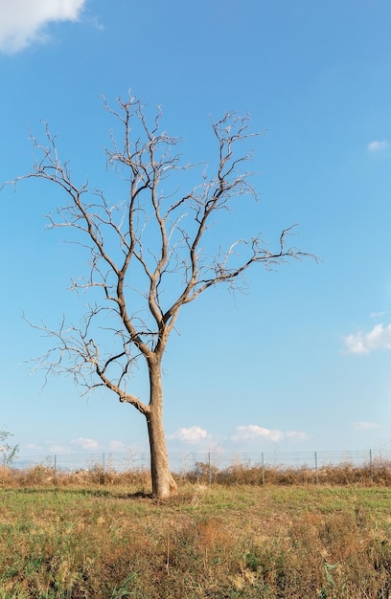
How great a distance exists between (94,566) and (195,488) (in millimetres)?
11943

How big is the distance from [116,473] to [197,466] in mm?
3787

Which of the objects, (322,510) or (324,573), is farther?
(322,510)

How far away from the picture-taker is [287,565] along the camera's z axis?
8.88m

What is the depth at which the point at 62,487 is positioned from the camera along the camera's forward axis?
24.5 meters

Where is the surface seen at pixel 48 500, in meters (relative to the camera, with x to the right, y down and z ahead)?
(-4.59, 6.30, 18.67)

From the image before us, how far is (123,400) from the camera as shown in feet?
68.2

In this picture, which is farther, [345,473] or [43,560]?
[345,473]

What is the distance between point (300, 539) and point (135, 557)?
117 inches

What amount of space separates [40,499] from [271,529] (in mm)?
8479

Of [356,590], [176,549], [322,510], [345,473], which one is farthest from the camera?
[345,473]

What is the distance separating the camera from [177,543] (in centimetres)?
1008

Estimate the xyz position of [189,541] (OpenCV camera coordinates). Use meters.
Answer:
(-0.10, 4.08, 10.08)

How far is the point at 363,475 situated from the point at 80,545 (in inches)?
781

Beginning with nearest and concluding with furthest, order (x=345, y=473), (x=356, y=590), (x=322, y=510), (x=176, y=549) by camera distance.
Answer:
(x=356, y=590)
(x=176, y=549)
(x=322, y=510)
(x=345, y=473)

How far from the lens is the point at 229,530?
13336 mm

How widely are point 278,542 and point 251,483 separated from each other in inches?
648

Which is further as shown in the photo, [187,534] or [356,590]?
[187,534]

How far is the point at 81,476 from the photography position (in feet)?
91.0

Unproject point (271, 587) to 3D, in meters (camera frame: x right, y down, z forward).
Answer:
(1.08, 4.10, 8.49)

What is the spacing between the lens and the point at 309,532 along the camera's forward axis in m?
10.8

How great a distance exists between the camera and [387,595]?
27.6 feet

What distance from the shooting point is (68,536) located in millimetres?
10836
